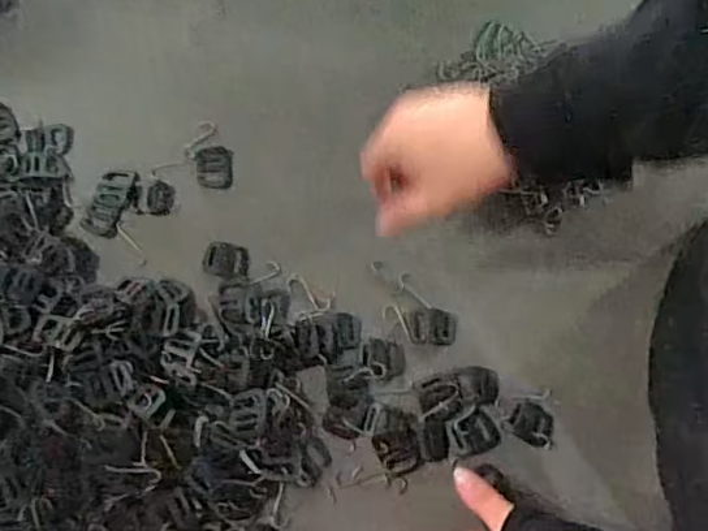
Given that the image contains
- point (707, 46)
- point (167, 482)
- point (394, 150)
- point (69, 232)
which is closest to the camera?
point (707, 46)

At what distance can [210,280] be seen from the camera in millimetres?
531

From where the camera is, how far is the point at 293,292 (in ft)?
1.75

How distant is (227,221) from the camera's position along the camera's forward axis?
54.8cm

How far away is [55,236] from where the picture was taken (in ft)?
1.75

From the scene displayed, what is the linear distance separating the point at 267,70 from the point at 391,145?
0.601ft

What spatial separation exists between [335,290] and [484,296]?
109 millimetres

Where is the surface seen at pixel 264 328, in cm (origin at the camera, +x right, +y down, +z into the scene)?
(-6.4, 4.5, 52.1)

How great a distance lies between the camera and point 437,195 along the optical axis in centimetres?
42.9

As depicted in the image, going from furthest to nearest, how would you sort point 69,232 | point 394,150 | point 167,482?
1. point 69,232
2. point 167,482
3. point 394,150

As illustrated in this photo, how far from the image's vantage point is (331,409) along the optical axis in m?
0.51

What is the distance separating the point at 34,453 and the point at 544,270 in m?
0.37

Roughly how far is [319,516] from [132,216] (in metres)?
0.26

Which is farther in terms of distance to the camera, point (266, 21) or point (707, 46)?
point (266, 21)

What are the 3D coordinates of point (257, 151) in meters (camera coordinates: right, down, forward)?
(-0.076, -0.089, 0.569)

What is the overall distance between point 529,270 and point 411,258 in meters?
0.09

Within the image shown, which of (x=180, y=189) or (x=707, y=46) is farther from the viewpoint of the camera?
(x=180, y=189)

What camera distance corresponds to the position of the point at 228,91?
1.875 feet

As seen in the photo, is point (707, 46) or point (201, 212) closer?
point (707, 46)

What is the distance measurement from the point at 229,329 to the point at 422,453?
161 millimetres

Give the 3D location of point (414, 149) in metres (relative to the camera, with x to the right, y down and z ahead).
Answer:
(0.036, -0.070, 0.435)

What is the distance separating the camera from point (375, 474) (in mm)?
496

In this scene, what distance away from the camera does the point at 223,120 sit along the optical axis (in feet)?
1.87
